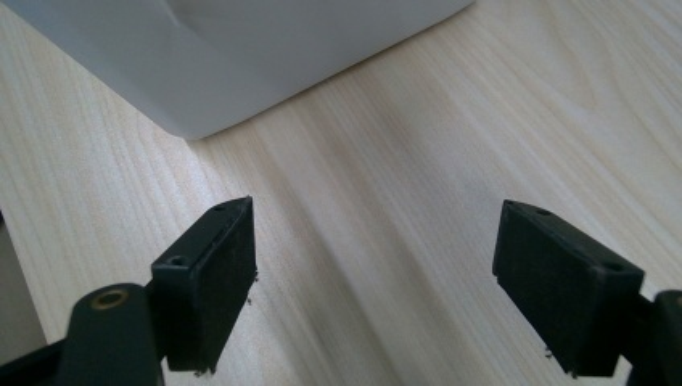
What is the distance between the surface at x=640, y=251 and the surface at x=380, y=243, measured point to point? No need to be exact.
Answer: Around 102 mm.
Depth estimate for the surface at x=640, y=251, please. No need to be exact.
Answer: Around 136 mm.
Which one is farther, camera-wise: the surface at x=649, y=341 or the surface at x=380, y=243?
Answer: The surface at x=380, y=243.
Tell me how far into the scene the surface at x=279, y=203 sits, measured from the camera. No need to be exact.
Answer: Around 144 mm.
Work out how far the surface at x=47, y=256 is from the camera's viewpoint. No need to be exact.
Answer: Around 139 mm.
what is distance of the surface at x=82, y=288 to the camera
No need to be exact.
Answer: Around 136 mm.
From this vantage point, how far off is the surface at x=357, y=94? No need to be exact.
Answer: Around 156 mm.
